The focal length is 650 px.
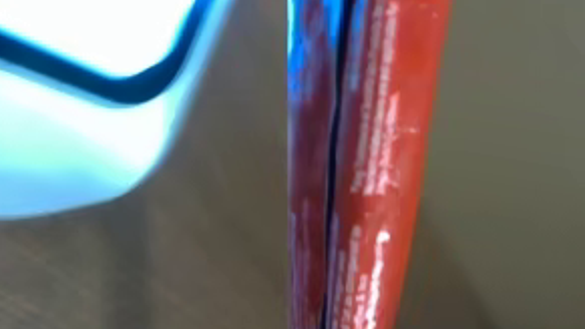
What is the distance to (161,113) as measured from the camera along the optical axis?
0.134 m

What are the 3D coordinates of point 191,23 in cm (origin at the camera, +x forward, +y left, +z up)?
(13.2, 2.0, 2.8)

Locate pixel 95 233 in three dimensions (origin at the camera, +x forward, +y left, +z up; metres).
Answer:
(0.196, 0.058, -0.021)

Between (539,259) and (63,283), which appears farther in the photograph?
(539,259)

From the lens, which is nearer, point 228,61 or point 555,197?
point 228,61

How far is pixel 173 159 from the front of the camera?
223 mm

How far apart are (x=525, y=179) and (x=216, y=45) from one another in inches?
8.00

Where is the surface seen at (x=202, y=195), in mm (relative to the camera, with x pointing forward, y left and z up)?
(234, 32, -11)

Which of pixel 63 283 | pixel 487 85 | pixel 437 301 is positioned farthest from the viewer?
pixel 437 301

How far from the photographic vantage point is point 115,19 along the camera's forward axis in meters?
0.118

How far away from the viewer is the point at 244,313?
0.255 metres

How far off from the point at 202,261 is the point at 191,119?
0.167ft

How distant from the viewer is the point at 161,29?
0.126 metres

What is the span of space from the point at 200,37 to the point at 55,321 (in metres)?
0.098

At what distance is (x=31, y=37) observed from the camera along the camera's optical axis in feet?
0.351

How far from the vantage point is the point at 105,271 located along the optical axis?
0.199 metres

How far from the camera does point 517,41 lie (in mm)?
273

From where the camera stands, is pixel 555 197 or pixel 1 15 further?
pixel 555 197

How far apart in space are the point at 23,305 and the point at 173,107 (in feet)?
0.262

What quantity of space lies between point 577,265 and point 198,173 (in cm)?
29.6

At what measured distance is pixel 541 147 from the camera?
1.075ft

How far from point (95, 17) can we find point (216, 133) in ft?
0.414

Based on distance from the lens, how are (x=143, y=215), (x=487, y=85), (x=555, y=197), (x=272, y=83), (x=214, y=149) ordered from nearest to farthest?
(x=143, y=215) < (x=214, y=149) < (x=272, y=83) < (x=487, y=85) < (x=555, y=197)
